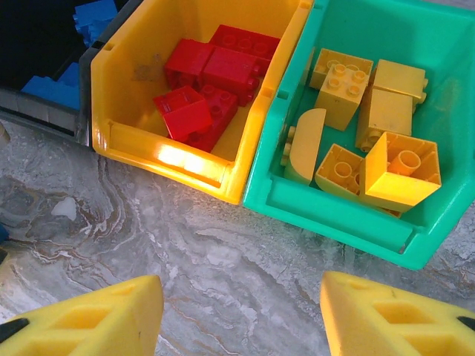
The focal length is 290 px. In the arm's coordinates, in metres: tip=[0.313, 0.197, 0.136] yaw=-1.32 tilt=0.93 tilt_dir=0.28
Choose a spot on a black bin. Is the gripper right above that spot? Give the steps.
Black bin: pixel (44, 111)
Going straight down, the gripper lands at: (249, 310)
Error right in the image ≈ -0.156 m
Error up in the image ≈ 0.142 m
Image right, in the arm's axes = (cos(yaw), sin(yaw)) = (cos(-1.32), sin(-1.32)) = (0.248, -0.969)
Image up, in the arm's axes = (-sin(yaw), cos(yaw)) = (0.969, 0.248)
Move = error right × image right + error up × image up = -0.156 × (0.248, -0.969) + 0.142 × (0.969, 0.248) = (0.099, 0.186) m
New position = tip + move = (0.313, 0.197) + (0.099, 0.186) = (0.412, 0.383) m
Distance to move = √(0.099² + 0.186²) = 0.211 m
Lined up (within 0.02 m)? 0.211 ≥ 0.02, so no
